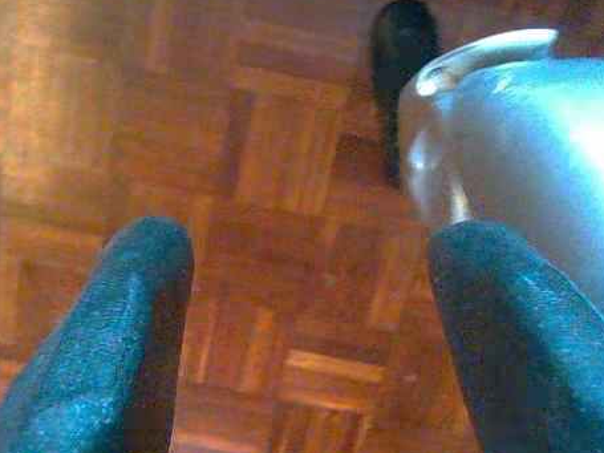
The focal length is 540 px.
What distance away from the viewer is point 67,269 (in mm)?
668

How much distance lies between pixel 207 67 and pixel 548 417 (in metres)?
0.593

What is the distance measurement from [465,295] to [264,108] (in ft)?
1.815

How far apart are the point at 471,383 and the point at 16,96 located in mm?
657

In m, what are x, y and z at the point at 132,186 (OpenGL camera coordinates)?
(-0.208, 0.049, -0.641)

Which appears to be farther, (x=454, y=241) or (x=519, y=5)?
(x=519, y=5)

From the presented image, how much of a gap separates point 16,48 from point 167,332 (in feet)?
2.082

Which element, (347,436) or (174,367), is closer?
(174,367)

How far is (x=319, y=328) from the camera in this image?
712mm

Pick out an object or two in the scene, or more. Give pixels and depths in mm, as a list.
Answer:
- wood floor (20, 97): 606 mm

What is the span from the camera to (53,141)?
0.622 metres

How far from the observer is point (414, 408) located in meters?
0.754

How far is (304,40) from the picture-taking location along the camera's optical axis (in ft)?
1.955

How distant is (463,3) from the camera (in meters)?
0.590

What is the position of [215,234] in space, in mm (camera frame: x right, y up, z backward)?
(-109, -10, -665)

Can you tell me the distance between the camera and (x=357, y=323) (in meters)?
0.710

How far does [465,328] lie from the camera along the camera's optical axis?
0.091 m

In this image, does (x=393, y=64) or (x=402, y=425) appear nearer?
(x=393, y=64)
